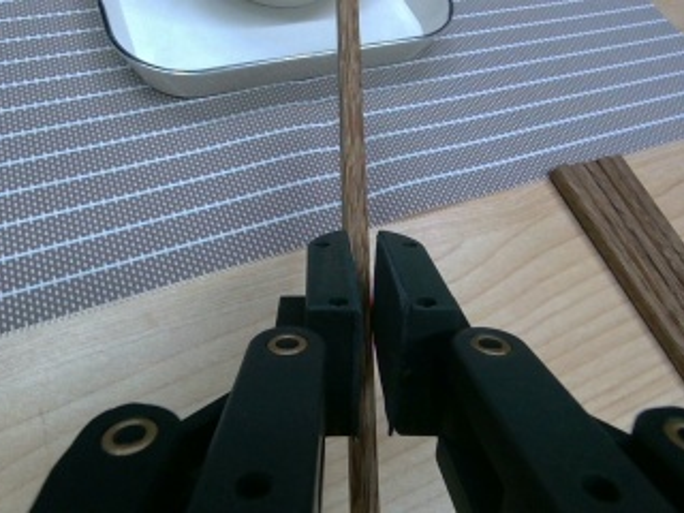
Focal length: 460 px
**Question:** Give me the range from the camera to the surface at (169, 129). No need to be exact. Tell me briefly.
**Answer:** Close to 18 centimetres.

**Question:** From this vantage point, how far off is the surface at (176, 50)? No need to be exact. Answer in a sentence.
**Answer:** I'd estimate 19 centimetres.

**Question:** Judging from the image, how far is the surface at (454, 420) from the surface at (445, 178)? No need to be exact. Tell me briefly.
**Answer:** Straight line: 13 centimetres.

